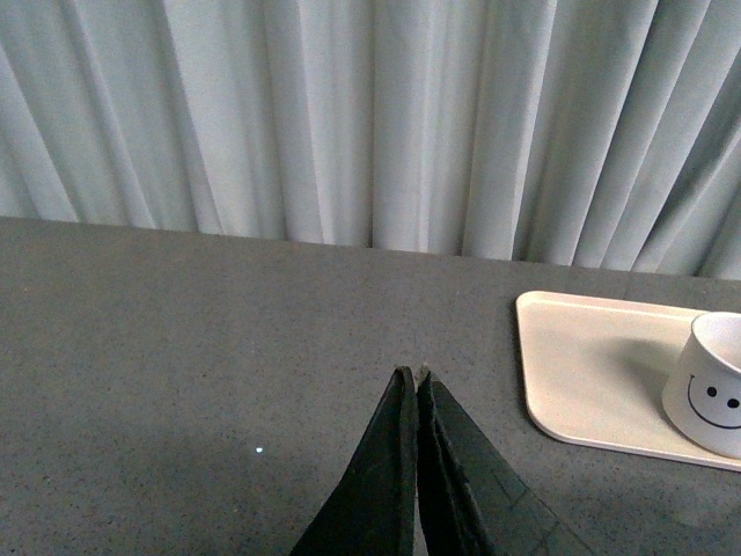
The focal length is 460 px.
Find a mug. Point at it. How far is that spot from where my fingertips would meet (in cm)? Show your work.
Where the fingertips would meet: at (410, 382), depth ≈ 10.2 cm
Mug: at (701, 396), depth ≈ 36.5 cm
Forward = object depth - fingertip depth = 36.5 - 10.2 = 26.3 cm
Right of the fingertips ≈ 25.5 cm
Down from the fingertips ≈ 6.8 cm
Straight-line distance = √(forward² + right² + down²) = √(26.3² + 25.5² + 6.8²) = 37.3 cm
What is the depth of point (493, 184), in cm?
60.1
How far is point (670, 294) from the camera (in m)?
0.595
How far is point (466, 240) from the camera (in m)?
0.677
